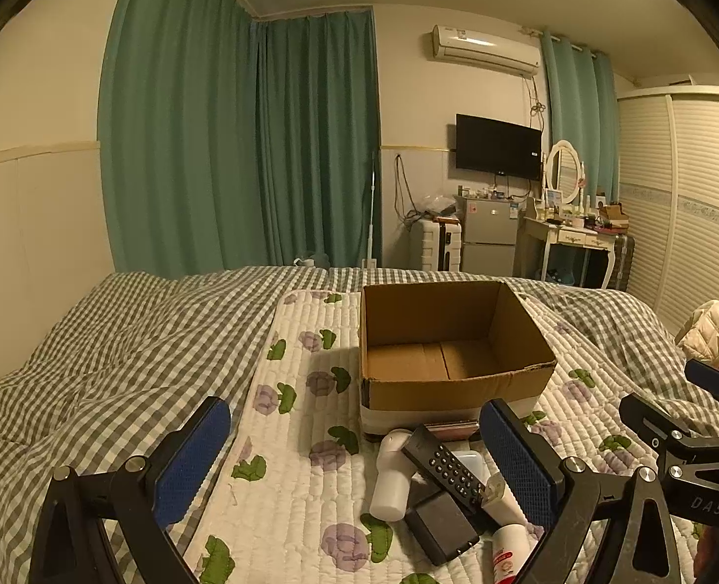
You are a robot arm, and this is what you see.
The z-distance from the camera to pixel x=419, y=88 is 188.6 centimeters.
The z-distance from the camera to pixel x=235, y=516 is 17.6 centimeters.
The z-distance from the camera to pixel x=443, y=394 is 27.2 centimeters.
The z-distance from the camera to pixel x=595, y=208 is 190.7 centimeters.
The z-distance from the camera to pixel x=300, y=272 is 70.0 centimeters.
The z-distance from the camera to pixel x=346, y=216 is 231.1 centimeters.
